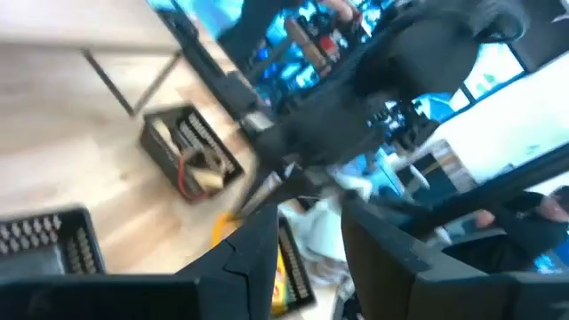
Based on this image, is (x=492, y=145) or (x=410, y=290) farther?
(x=492, y=145)

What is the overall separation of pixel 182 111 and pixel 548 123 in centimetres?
470.3

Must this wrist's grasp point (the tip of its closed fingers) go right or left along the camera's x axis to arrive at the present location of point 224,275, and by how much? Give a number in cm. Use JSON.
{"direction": "left", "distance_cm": 2.2}

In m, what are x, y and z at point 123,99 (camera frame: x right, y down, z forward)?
(-0.262, -0.102, 0.458)

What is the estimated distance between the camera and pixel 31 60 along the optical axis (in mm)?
378

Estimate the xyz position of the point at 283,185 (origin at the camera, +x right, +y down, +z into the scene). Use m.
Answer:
(-0.003, 0.020, 0.253)

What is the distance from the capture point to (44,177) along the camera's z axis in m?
0.32

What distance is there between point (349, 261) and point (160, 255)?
33.9cm

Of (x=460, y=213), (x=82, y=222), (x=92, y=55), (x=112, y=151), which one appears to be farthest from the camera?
(x=460, y=213)

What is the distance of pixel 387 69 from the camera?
0.19m

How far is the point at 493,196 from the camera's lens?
53.7 cm

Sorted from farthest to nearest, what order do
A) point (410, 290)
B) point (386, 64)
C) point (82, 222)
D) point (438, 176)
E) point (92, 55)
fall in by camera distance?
point (438, 176) → point (92, 55) → point (82, 222) → point (386, 64) → point (410, 290)

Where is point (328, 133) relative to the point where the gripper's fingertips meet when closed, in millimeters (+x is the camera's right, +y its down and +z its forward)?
(23, -42, 116)

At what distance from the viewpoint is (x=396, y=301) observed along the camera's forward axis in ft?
0.22

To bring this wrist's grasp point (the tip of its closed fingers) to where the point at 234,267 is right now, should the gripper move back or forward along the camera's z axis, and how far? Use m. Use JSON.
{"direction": "back", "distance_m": 0.049}

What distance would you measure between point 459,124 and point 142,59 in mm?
4399

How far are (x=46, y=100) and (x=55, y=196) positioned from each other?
137 millimetres

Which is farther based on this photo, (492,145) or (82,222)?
(492,145)

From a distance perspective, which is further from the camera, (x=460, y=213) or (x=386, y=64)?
(x=460, y=213)

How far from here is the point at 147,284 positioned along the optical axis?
0.114 ft

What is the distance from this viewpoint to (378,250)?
0.243 feet

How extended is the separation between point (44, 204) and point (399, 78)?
0.36 meters

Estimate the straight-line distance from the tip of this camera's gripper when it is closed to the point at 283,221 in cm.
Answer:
41.6

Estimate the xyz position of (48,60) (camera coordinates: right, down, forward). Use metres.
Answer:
(-0.332, -0.143, 0.398)

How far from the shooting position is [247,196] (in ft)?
0.82

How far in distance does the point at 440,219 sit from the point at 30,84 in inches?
27.85

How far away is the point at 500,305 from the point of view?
38mm
